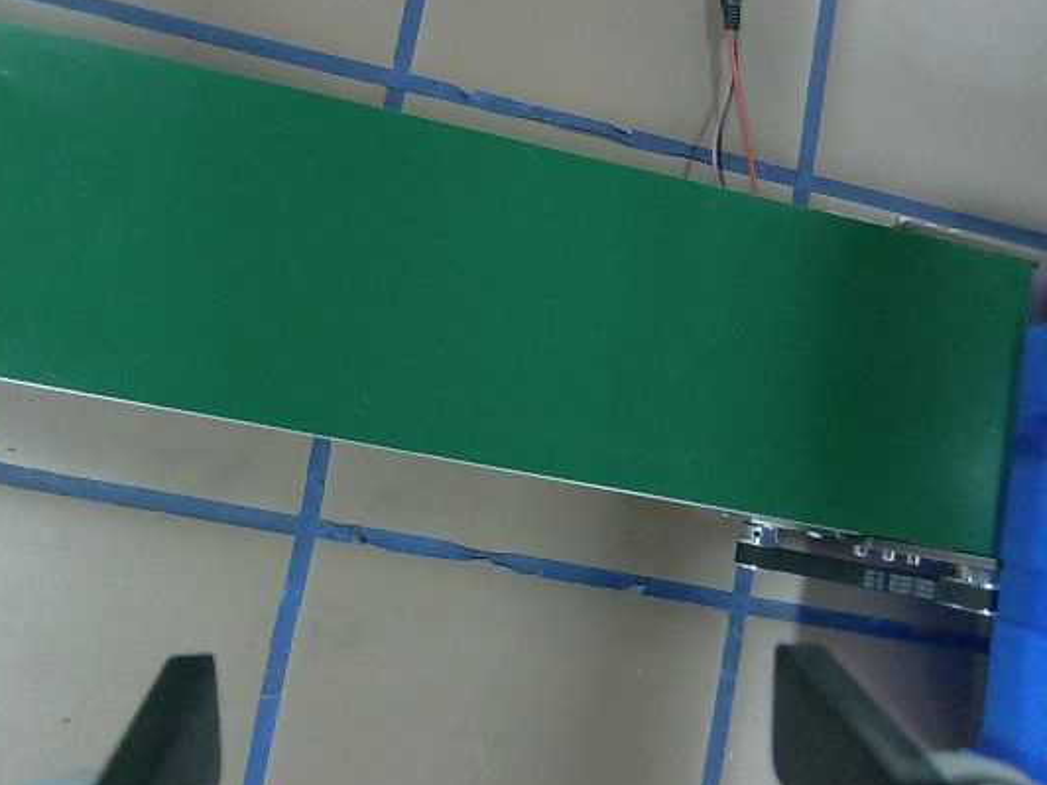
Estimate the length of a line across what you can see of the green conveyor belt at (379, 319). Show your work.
Real span ≈ 14.6 cm
Opposite edges: (355, 440), (420, 120)
Apparent span = sqrt((420 - 355)^2 + (440 - 120)^2) = 327 px
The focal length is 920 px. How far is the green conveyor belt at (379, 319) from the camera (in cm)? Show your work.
Distance = focal length * real span / apparent span = 920 * 14.6 / 327 = 41.1 cm
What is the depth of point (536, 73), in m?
0.497
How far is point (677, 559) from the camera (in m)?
0.495
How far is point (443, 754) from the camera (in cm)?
46.9
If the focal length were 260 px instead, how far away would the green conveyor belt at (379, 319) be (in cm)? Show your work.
Distance = focal length * real span / apparent span = 260 * 14.6 / 327 = 11.6 cm
